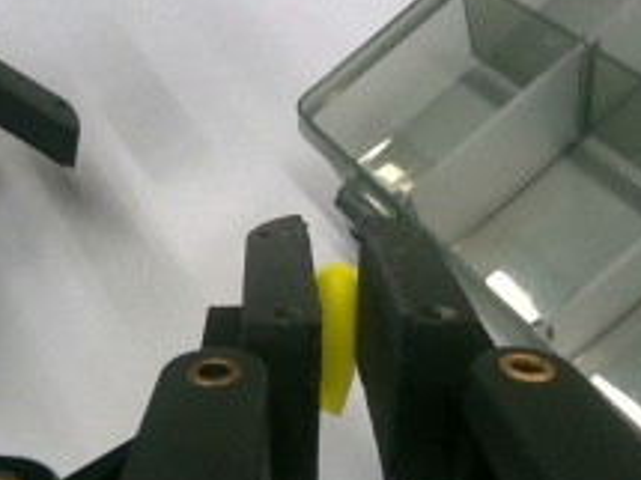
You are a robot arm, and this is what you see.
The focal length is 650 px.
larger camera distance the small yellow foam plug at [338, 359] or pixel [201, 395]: The small yellow foam plug at [338, 359]
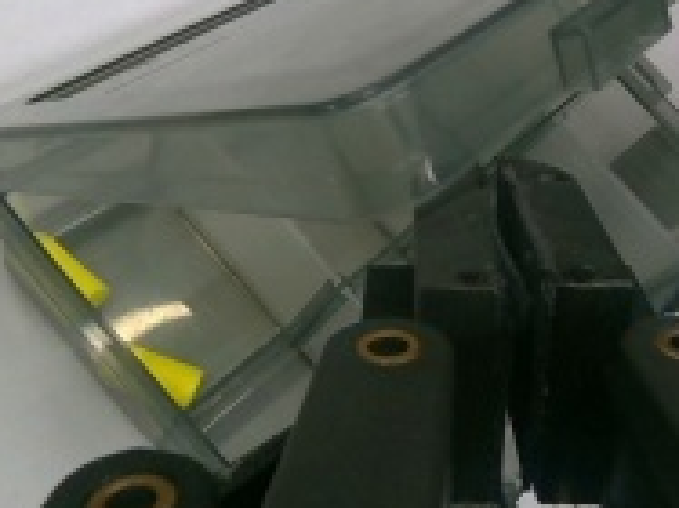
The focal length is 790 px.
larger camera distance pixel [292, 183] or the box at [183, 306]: The box at [183, 306]
